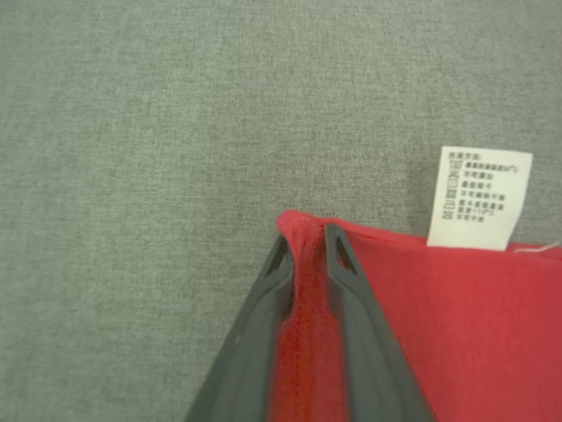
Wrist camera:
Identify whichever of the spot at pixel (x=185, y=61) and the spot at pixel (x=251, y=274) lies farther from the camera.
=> The spot at pixel (x=185, y=61) is further.
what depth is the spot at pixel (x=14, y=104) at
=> 12.2 cm, roughly.
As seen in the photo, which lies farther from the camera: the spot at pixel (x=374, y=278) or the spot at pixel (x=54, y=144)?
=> The spot at pixel (x=54, y=144) sits farther back.
